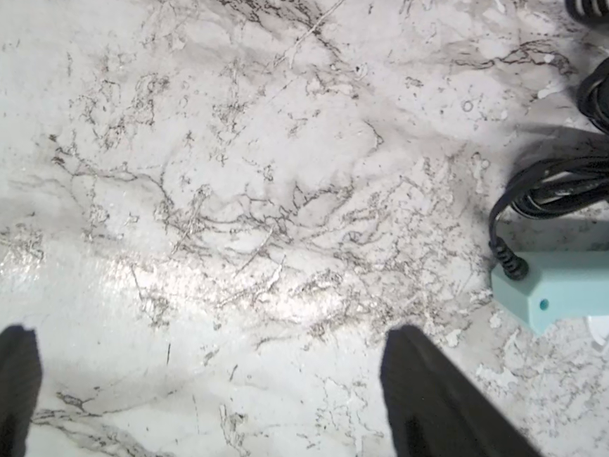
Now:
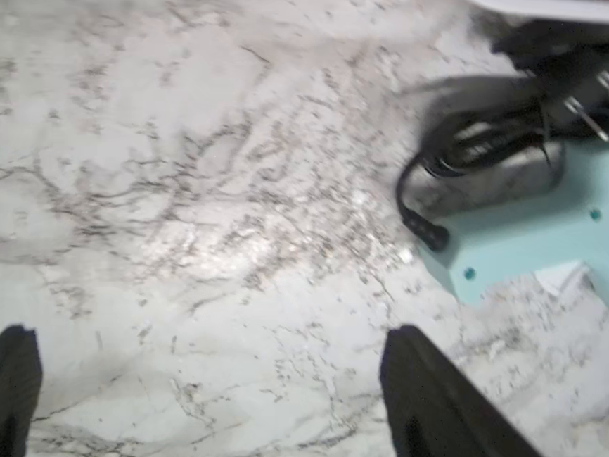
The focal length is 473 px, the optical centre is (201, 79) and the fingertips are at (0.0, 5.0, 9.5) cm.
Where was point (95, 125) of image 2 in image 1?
[222, 155]
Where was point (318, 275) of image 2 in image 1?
[374, 339]
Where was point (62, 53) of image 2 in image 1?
[212, 84]
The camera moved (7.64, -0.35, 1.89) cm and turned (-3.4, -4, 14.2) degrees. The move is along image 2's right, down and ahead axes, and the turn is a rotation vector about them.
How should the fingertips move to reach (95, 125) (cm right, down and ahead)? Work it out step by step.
Same point in image 1: (222, 155)
Lens distortion: small
Without the rotation = (222, 155) rotated by (3.4, 4, -14.2) degrees = (269, 116)
Disparity in x = 269 - 95 = 174 px
Pixels from centre = 269 - 201 = 68 px
Depth = (focal length * move right - pixels from centre * move ahead) / disparity = (473 * 7.64 - 68 * 1.89) / 174 = (3613.72 - 128.52) / 174 = 3485.2 / 174 = 20.0 cm
Right of the camera = (x - centre x) * depth / focal length = (95 - 201) * 20.0 / 473 = -4.5 cm
Down from the camera = (y - centre y) * depth / focal length = (125 - 79) * 20.0 / 473 = 1.9 cm
Offset = (right, down, depth) - fingertips = (-4.5, 1.9, 20.0) - (0.0, 5.0, 9.5) = (-4.5, -3.1, 10.5) cm
If I closed now, would that point be between the fingertips? no
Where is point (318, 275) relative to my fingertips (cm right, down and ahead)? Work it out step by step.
Same point in image 1: (374, 339)
Lens distortion: small
Without the rotation = (374, 339) rotated by (3.4, 4, -14.2) degrees = (463, 258)
Disparity in x = 463 - 318 = 145 px
Pixels from centre = 463 - 201 = 262 px
Depth = (focal length * move right - pixels from centre * move ahead) / disparity = (473 * 7.64 - 262 * 1.89) / 145 = (3613.72 - 495.18) / 145 = 3118.54 / 145 = 21.5 cm
Right of the camera ≈ 5.3 cm
Down from the camera ≈ 8.3 cm
Offset = (right, down, depth) - fingertips = (5.3, 8.3, 21.5) - (0.0, 5.0, 9.5) = (5.3, 3.3, 12.0) cm
If I closed now, would that point be between the fingertips? no
